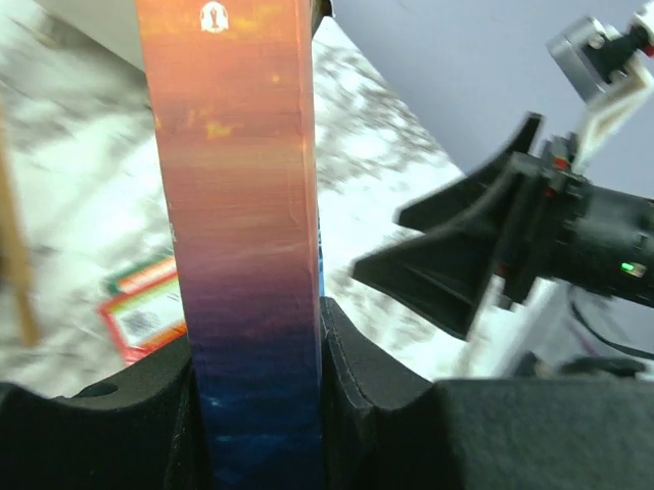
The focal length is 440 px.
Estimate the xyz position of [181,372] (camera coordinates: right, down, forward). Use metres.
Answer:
(-0.028, 0.024, 0.082)

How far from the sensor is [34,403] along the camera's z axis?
0.033 metres

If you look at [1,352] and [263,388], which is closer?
[263,388]

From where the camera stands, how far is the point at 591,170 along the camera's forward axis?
0.632 meters

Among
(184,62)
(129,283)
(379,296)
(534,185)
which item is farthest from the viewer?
(379,296)

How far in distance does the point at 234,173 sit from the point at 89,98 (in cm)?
44.8

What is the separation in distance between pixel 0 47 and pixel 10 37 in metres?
0.018

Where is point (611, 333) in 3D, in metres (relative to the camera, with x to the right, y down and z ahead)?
(0.431, 0.135, 0.695)

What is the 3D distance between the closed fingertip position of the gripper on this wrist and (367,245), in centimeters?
39.7

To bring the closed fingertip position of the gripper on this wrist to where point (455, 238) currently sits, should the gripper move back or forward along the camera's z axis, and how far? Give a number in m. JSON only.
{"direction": "forward", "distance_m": 0.089}

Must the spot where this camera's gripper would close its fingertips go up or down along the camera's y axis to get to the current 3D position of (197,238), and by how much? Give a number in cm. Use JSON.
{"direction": "up", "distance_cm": 2.2}

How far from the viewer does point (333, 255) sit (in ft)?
1.654

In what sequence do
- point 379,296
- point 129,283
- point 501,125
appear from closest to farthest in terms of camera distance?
point 129,283, point 379,296, point 501,125

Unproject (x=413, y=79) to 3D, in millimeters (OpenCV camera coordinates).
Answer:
(139, -269, 729)

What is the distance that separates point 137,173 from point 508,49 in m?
0.522

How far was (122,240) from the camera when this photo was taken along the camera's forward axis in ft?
1.272

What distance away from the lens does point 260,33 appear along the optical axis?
6.7 cm

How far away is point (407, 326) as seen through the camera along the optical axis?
1.683ft

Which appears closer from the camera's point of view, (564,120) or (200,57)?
(200,57)

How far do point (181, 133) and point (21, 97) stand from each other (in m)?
0.439

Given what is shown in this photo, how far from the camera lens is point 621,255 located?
0.776ft

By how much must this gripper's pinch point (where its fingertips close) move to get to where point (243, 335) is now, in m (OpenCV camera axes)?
(0.002, -0.003, -0.066)

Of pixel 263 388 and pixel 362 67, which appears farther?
pixel 362 67

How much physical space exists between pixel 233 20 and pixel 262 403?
0.226 feet

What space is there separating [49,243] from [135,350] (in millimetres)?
166

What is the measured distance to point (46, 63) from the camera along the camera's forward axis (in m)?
0.426

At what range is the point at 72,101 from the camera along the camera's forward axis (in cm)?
42.3
